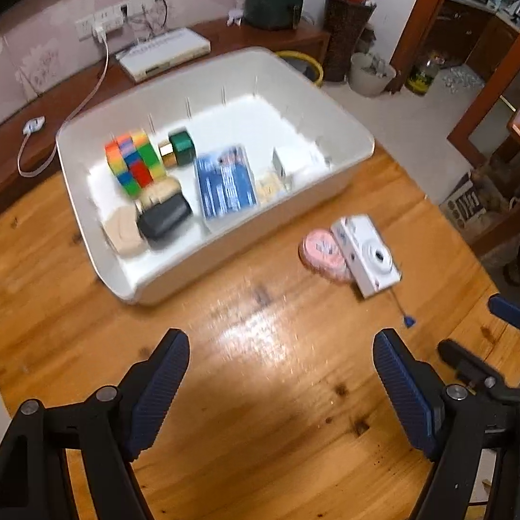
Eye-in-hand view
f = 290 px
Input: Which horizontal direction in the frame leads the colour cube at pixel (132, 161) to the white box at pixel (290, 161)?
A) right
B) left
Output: A
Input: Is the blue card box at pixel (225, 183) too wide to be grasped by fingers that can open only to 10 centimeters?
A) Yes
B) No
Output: B
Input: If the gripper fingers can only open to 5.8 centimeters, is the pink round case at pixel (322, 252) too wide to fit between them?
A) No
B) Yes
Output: A
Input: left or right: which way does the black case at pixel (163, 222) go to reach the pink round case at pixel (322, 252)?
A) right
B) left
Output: A
